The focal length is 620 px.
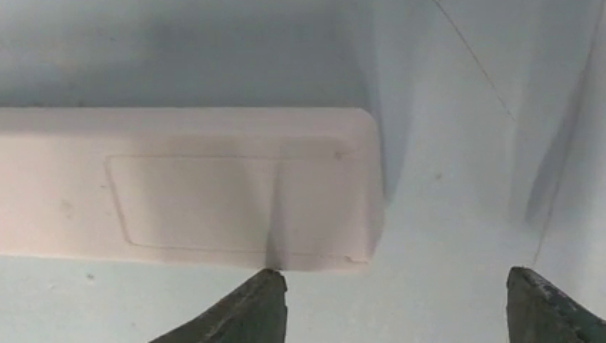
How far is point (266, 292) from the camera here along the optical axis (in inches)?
5.02

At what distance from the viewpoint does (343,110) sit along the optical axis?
146mm

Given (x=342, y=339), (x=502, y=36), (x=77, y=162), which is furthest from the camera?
(x=342, y=339)

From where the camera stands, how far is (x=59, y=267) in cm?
19.8

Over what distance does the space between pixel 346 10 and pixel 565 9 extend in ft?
0.157

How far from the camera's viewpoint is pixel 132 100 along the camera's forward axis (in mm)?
167

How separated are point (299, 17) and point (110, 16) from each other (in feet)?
0.155

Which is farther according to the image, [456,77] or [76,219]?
[76,219]

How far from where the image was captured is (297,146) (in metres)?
0.132

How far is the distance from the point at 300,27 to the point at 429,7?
0.030 m

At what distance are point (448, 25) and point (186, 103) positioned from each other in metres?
0.068

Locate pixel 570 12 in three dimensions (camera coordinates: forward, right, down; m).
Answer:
(0.126, 0.057, -0.034)

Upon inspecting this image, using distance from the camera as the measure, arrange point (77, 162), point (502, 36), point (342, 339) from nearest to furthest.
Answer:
1. point (502, 36)
2. point (77, 162)
3. point (342, 339)

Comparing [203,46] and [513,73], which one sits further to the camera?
[203,46]

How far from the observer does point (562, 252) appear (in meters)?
0.147

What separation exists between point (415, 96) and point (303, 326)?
0.254 feet

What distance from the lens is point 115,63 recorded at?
16.4 cm

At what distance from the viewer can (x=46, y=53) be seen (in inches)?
6.64

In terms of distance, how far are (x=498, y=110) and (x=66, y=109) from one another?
0.109 m

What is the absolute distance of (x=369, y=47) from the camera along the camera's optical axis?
14.2cm

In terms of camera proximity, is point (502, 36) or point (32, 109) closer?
point (502, 36)

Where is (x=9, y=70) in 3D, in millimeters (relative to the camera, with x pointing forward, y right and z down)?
(174, -75, -26)

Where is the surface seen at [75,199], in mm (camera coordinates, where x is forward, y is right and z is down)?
(158, -54, 7)
